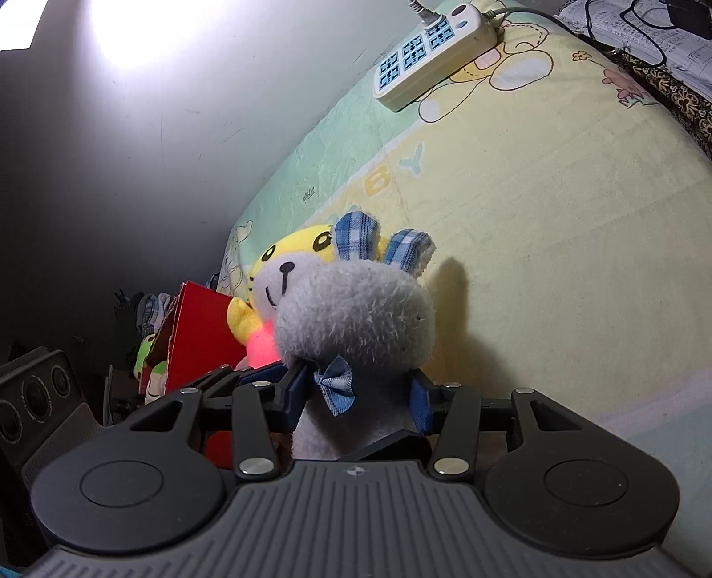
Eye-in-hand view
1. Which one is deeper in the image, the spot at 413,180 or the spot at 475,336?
the spot at 413,180
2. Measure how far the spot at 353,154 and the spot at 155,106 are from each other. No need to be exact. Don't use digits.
four hundred forty-five millimetres
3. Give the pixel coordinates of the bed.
556,266
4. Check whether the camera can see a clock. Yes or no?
no
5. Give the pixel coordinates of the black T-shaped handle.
not in view
